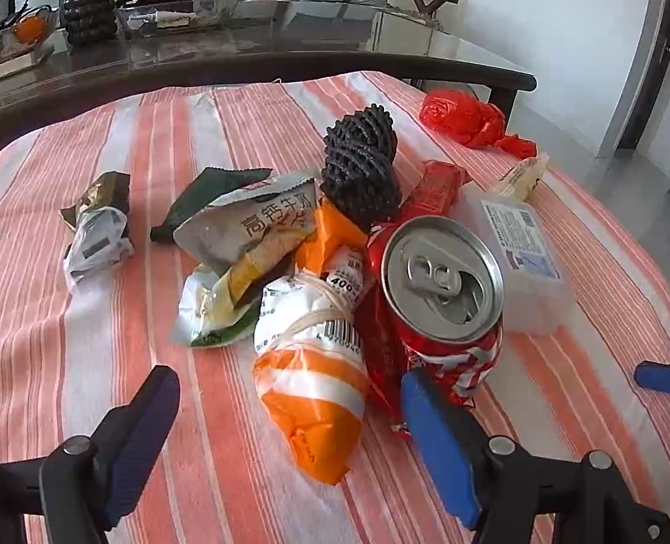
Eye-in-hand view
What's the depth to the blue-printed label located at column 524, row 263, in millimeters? about 182 mm
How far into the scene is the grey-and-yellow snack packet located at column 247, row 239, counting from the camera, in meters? about 0.16 m
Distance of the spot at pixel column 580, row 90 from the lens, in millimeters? about 1748 mm
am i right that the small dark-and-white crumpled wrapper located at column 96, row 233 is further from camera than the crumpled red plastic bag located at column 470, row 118 no
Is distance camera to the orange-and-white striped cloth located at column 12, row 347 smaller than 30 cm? yes
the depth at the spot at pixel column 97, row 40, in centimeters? about 47 cm
